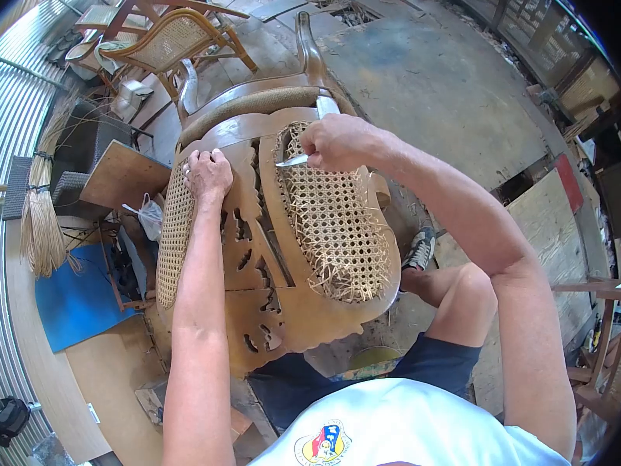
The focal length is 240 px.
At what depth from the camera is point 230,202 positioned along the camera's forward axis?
44.0cm

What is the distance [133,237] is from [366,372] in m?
1.316

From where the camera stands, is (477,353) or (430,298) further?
(430,298)

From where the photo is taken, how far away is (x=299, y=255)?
1.327 feet

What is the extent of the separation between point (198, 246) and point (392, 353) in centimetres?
76.1

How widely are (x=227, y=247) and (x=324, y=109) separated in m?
0.371

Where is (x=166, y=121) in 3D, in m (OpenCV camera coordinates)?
(-0.889, -0.722, 1.192)

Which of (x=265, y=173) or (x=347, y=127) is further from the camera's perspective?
(x=265, y=173)

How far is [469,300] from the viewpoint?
0.376 meters

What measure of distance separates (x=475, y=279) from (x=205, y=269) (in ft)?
1.571

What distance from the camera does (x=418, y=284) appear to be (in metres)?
0.637

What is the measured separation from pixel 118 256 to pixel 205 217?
1064 millimetres

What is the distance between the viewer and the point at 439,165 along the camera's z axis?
23.3 centimetres

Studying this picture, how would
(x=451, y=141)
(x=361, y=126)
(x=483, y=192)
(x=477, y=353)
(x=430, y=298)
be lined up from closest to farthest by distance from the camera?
(x=483, y=192)
(x=361, y=126)
(x=477, y=353)
(x=430, y=298)
(x=451, y=141)

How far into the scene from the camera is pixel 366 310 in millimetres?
392

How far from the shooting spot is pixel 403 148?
9.49 inches

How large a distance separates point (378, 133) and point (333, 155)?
63 millimetres

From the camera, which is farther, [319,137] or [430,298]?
[430,298]

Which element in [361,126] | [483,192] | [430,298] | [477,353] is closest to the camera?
[483,192]

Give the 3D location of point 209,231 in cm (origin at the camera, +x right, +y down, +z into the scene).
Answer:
(-15.9, -0.4, 35.4)

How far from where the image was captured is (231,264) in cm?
41.6

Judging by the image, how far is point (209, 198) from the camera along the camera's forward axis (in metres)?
0.386

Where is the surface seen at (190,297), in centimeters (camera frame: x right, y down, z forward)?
(-15.6, 8.3, 27.5)
